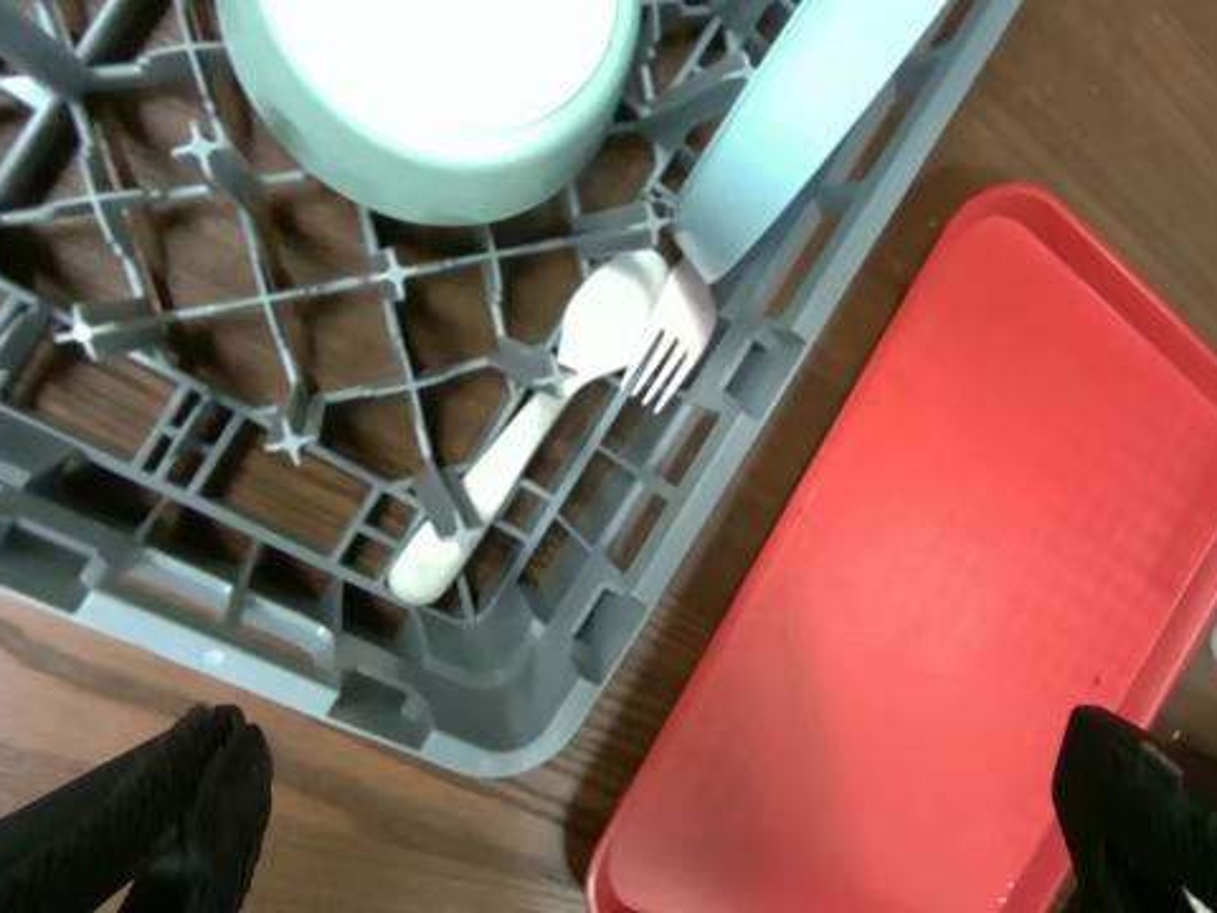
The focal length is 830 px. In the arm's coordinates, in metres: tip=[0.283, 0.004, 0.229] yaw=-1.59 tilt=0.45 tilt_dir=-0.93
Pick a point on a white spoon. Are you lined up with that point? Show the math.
White spoon: at (602, 325)
Spot straight below the gripper: (440, 435)
Error right in the image ≈ 0.054 m
Error up in the image ≈ 0.042 m
Image right, in the arm's axes = (cos(yaw), sin(yaw)) = (cos(-1.59), sin(-1.59)) = (-0.019, -1.000)
Image up, in the arm's axes = (-sin(yaw), cos(yaw)) = (1.000, -0.019)
Move = error right × image right + error up × image up = 0.054 × (-0.019, -1.000) + 0.042 × (1.000, -0.019) = (0.041, -0.055) m
Goal = tip + move = (0.283, 0.004) + (0.041, -0.055) = (0.324, -0.051) m
Length of the move = √(0.041² + (-0.055)²) = 0.069 m
Lined up (within 0.02 m)? 0.069 ≥ 0.02, so no
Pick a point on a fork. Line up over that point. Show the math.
Fork: at (675, 338)
Spot straight below the gripper: (440, 435)
Error right in the image ≈ 0.073 m
Error up in the image ≈ 0.038 m
Image right, in the arm's axes = (cos(yaw), sin(yaw)) = (cos(-1.59), sin(-1.59)) = (-0.019, -1.000)
Image up, in the arm's axes = (-sin(yaw), cos(yaw)) = (1.000, -0.019)
Move = error right × image right + error up × image up = 0.073 × (-0.019, -1.000) + 0.038 × (1.000, -0.019) = (0.037, -0.074) m
Goal = tip + move = (0.283, 0.004) + (0.037, -0.074) = (0.320, -0.070) m
Length of the move = √(0.037² + (-0.074)²) = 0.083 m
Lined up before moving (within 0.02 m)? 0.083 ≥ 0.02, so no
